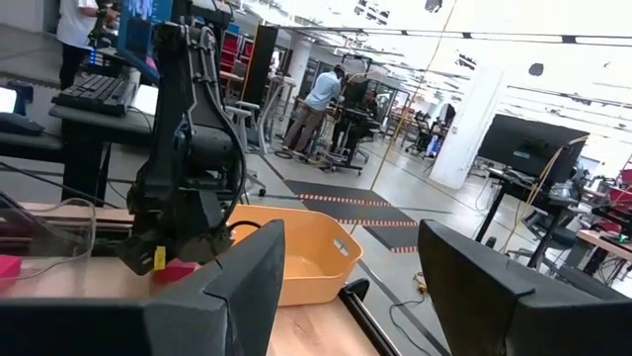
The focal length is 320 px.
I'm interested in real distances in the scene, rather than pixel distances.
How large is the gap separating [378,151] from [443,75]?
173.2cm

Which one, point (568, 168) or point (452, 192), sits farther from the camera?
point (452, 192)

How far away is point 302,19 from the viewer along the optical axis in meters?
5.570

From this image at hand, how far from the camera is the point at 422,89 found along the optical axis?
559.9cm

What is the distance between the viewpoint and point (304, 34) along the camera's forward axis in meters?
5.617

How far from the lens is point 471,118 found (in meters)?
4.980

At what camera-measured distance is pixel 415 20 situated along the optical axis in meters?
5.106

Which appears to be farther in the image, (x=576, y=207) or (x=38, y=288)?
(x=576, y=207)

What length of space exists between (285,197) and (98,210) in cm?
292.1

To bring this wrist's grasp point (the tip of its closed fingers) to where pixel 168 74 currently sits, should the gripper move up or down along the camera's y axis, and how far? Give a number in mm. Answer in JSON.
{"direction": "up", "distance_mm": 186}

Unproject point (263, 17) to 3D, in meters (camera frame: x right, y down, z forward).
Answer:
(-0.971, -2.731, 5.369)

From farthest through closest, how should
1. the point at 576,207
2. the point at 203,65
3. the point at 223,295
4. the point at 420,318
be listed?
the point at 576,207
the point at 420,318
the point at 203,65
the point at 223,295

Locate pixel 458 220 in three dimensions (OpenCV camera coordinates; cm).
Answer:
(198.5, 58.1, 460.0)

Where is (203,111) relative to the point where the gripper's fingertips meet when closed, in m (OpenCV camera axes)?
(-0.160, -0.106, 0.300)

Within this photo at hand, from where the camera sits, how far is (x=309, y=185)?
423.2 centimetres

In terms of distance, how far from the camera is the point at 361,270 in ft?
8.544

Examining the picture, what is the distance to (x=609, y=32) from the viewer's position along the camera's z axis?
3.474 metres

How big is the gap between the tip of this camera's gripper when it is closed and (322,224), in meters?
0.631

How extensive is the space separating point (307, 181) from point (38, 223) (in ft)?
12.751

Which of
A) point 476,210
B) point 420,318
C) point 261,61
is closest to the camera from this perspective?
point 420,318

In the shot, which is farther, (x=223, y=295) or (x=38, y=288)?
(x=38, y=288)

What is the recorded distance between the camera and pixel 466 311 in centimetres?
7.5

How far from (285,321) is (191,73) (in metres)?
0.429

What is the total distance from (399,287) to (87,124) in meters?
2.345

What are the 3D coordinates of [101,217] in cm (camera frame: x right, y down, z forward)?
(-44.3, 7.5, 64.0)

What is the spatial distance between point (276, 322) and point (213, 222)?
26.2 centimetres

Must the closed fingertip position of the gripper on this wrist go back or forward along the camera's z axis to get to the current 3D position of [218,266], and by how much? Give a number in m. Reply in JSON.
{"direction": "back", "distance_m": 0.036}
